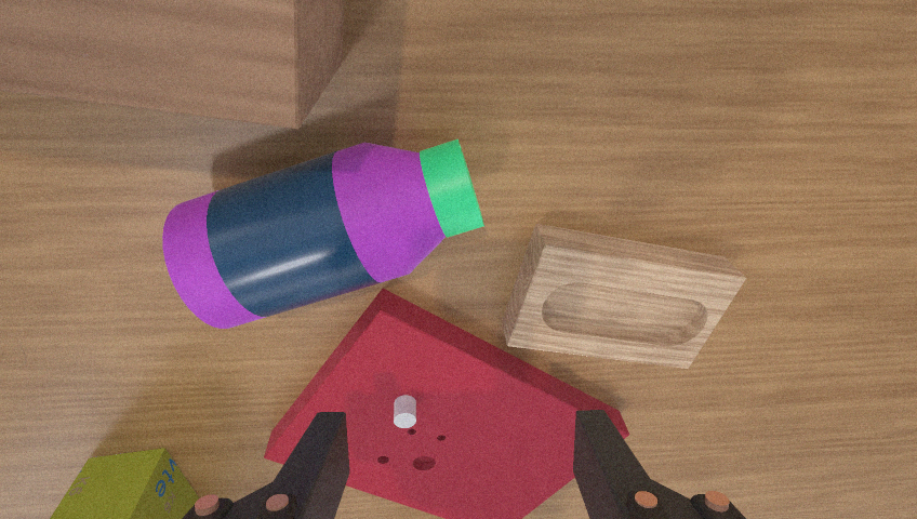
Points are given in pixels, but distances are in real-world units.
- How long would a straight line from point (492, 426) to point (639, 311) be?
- about 90 mm
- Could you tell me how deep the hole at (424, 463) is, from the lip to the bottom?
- about 5 mm
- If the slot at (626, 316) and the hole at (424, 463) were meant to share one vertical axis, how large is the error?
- about 128 mm
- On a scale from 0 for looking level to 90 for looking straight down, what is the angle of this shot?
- about 58 deg
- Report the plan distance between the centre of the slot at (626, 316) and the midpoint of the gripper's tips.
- about 76 mm
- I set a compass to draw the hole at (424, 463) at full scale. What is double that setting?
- about 12 mm
